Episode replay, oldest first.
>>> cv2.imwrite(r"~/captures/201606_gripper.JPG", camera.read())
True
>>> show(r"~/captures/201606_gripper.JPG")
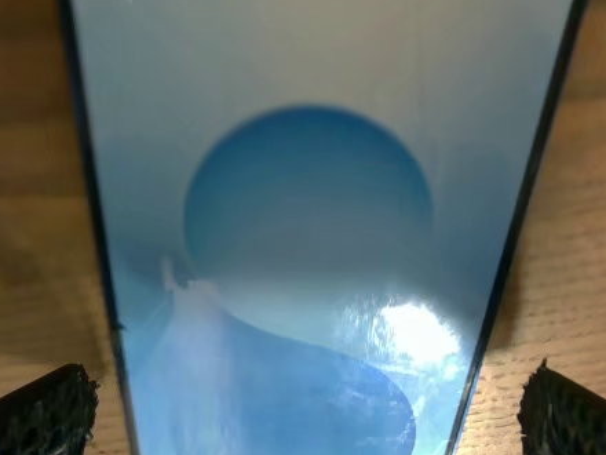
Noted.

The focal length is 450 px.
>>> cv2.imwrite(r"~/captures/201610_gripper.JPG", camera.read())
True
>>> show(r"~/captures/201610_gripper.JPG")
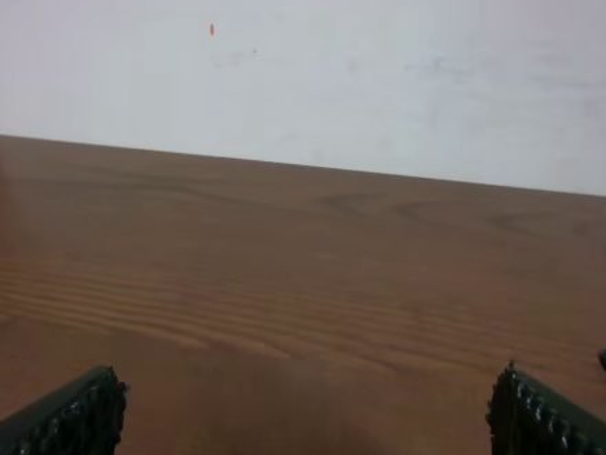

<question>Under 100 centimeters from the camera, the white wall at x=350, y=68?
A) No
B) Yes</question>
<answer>B</answer>
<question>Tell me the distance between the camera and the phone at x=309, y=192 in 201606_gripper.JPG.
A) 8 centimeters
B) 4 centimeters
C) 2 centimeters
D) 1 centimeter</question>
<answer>A</answer>
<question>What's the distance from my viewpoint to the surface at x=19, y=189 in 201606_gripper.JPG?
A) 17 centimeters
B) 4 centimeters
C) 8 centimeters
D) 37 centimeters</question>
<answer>C</answer>
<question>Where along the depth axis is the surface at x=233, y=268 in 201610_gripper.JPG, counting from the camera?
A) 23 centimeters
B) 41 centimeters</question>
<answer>B</answer>
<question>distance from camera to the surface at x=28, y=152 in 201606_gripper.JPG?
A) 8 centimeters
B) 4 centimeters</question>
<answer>A</answer>
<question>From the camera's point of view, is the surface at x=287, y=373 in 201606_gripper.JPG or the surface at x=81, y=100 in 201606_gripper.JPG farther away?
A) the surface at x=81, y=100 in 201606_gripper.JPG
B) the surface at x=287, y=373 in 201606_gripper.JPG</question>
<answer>B</answer>
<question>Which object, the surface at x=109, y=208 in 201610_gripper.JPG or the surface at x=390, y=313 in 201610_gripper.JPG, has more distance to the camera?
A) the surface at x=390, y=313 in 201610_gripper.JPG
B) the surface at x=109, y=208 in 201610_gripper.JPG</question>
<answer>B</answer>
